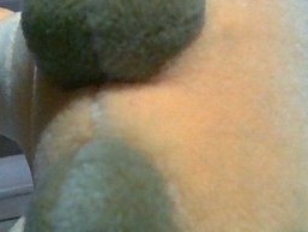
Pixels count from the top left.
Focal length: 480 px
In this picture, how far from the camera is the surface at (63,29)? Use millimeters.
Around 61 mm
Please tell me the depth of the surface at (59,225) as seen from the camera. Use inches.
Around 2.1 in
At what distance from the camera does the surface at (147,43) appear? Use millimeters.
Around 63 mm
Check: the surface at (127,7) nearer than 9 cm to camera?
Yes
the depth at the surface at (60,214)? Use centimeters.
Around 5.4 cm
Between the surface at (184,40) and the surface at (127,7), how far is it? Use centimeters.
Around 1.0 cm
